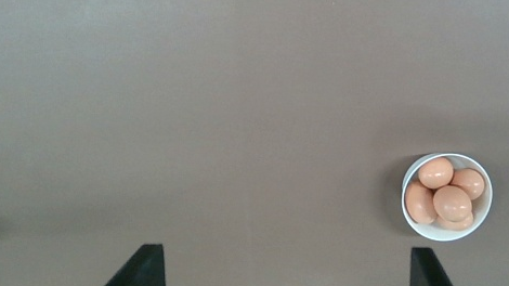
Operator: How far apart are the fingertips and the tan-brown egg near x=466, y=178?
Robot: about 42.4 centimetres
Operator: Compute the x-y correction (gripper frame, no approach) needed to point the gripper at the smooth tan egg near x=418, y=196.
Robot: 14.3 centimetres to the right, 10.3 centimetres down
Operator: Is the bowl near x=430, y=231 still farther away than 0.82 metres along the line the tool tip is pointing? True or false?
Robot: false
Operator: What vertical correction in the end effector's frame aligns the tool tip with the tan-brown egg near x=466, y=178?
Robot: 7.9 centimetres down
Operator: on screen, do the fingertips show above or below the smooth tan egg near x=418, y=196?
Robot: below
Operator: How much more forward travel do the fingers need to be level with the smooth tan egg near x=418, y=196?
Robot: about 36.5 centimetres
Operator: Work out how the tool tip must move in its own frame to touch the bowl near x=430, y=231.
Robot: 16.0 centimetres to the right, 14.9 centimetres down, 36.3 centimetres forward
